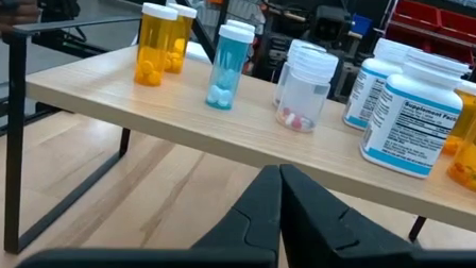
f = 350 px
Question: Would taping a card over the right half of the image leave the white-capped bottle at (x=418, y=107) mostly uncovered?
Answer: no

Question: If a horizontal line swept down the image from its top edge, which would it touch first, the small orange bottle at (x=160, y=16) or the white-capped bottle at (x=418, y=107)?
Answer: the small orange bottle

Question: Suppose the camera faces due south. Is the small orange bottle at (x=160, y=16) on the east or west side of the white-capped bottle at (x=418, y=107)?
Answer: east

